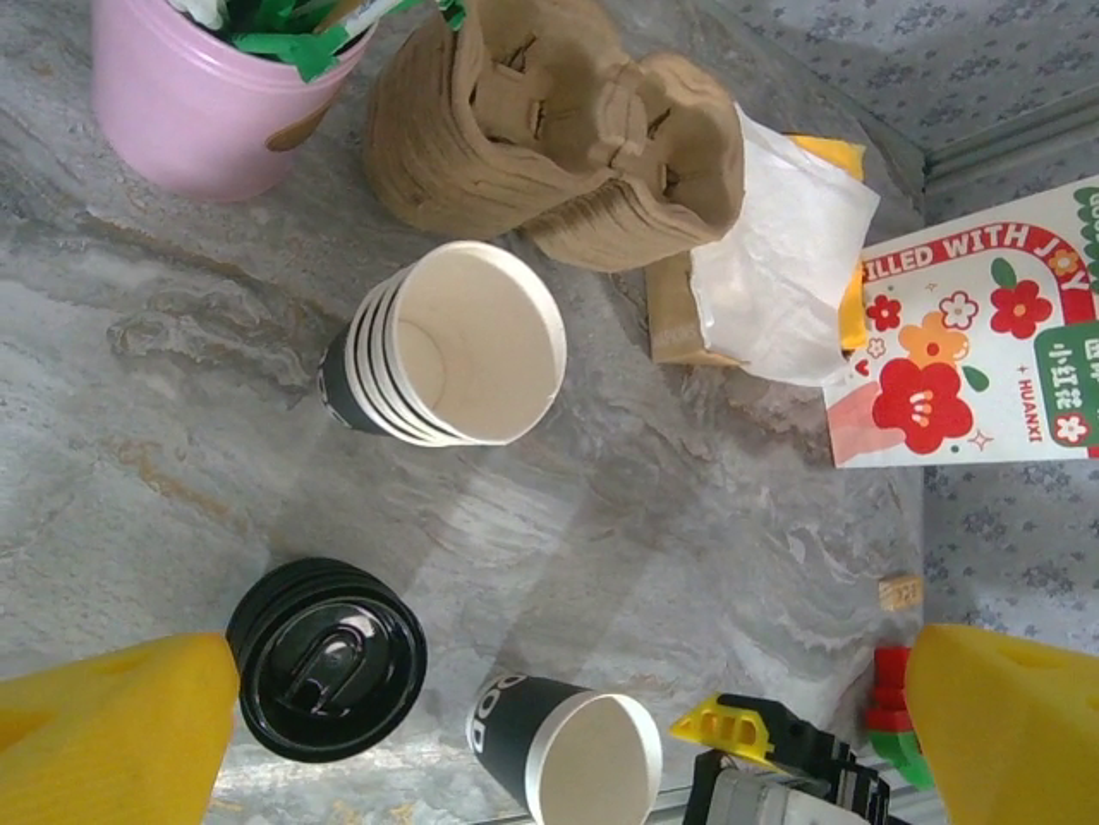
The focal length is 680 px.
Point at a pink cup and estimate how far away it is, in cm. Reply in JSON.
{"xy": [208, 119], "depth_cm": 29.8}
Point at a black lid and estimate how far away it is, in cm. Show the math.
Location: (330, 652)
Edge pixels: (310, 559), (349, 755)
Span in the image = √((349 - 310)² + (755 - 559)²) = 200 px
Actual span ≈ 10.1 cm
Distance from the camera = focal length · actual span / span in the image = 680 · 10.1 / 200 = 34.3 cm
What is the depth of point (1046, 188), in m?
0.811
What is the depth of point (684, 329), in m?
0.531
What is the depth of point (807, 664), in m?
0.646
